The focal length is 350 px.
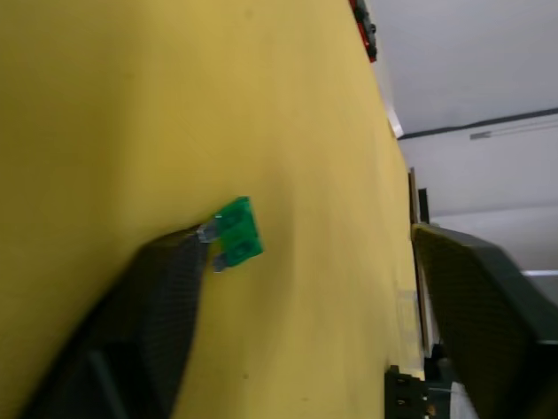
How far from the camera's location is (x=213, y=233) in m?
0.096

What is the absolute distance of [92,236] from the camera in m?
0.069

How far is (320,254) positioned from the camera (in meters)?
0.182

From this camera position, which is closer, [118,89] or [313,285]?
[118,89]

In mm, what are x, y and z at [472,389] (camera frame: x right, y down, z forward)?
(40, 37, 72)

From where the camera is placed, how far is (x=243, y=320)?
0.109 m

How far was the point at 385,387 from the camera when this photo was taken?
11.52 inches

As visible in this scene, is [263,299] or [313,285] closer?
[263,299]

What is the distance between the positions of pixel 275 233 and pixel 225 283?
3.6cm

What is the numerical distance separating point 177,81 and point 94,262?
56 mm

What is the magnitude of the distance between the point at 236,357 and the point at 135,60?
0.278ft

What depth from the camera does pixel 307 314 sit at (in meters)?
0.156

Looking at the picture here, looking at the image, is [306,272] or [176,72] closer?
[176,72]

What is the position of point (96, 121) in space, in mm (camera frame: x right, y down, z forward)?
(-39, -19, 73)

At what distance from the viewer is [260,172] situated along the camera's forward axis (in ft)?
0.439

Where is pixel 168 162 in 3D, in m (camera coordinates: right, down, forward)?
(-0.029, -0.012, 0.092)

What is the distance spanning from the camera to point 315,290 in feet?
0.551

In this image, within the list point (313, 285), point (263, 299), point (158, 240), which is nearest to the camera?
point (158, 240)

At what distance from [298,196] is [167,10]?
93 mm

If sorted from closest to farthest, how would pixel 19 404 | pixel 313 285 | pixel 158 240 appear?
pixel 19 404 → pixel 158 240 → pixel 313 285

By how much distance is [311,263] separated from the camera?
6.60 inches

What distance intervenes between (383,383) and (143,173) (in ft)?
0.944
